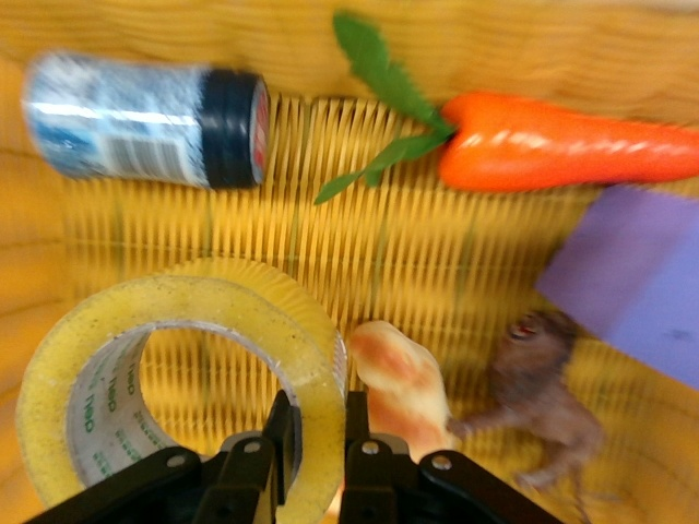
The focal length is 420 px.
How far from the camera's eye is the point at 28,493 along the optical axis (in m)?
0.22

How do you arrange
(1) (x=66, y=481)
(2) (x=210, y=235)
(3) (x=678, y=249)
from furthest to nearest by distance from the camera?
(2) (x=210, y=235) → (3) (x=678, y=249) → (1) (x=66, y=481)

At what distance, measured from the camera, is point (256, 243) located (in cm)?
21.4

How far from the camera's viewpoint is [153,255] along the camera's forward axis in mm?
216

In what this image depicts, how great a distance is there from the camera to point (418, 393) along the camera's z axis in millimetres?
206

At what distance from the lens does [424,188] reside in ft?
0.69

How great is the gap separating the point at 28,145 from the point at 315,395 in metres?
0.17

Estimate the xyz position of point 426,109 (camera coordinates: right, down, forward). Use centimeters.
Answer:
(3.1, -6.4, 17.6)

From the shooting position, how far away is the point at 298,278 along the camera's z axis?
219 mm

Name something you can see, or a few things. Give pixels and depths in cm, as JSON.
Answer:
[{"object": "purple block", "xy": [640, 273], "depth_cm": 16.2}, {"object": "pale bread-like toy", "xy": [404, 376], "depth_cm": 20.6}, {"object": "dark-capped jar", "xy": [143, 120], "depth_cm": 15.1}, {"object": "tape", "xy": [175, 371], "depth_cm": 23.5}, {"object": "carrot", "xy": [569, 143], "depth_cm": 17.1}]

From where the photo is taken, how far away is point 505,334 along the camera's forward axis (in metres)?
0.21

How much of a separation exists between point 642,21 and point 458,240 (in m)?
0.11

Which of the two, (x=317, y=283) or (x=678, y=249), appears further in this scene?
(x=317, y=283)

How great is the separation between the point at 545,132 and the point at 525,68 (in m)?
0.03

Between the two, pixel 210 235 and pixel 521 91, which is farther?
pixel 210 235

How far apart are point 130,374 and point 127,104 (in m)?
0.10

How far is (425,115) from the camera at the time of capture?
0.18m

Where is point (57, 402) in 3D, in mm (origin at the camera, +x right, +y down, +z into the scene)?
(-92, 43, 130)
